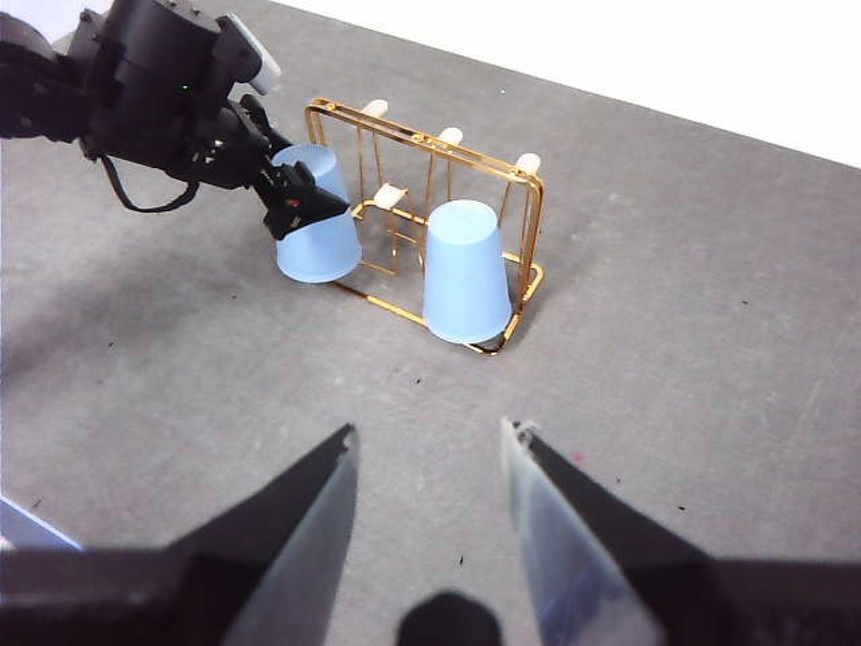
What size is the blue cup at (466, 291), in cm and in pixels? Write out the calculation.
True size ≈ 12.4 cm
Edges: (466, 201), (466, 342)
Size in pixels = 342 - 201 = 141 px
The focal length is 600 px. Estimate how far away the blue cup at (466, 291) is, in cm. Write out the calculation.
Distance from the camera = focal length · true size / size in pixels = 600 · 12.4 / 141 = 52.8 cm
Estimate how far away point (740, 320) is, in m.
0.61
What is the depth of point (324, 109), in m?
0.56
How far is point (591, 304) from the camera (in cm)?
61.9
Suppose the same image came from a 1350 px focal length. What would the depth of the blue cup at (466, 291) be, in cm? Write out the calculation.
Distance from the camera = focal length · true size / size in pixels = 1350 · 12.4 / 141 = 118.7 cm
